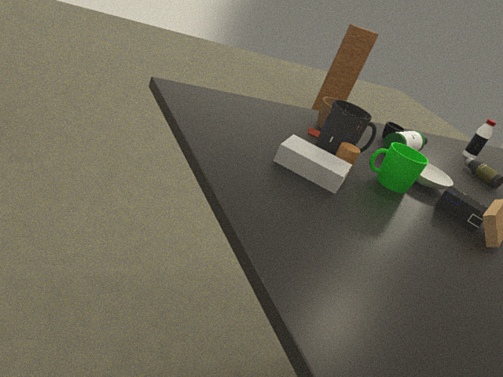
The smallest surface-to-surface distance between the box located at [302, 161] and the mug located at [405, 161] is 0.092 m.
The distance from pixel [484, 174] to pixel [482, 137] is 0.212 m.
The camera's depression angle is 28°.
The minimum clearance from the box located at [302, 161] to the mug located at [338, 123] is 0.055 m.
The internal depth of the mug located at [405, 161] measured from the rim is 0.087 m.
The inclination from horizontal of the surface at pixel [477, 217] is 90°.
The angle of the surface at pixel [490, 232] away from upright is 0°.
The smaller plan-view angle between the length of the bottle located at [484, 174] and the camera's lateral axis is 61°.
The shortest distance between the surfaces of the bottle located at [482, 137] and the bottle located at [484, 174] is 0.124 m.
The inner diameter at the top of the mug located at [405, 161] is 0.088 m.
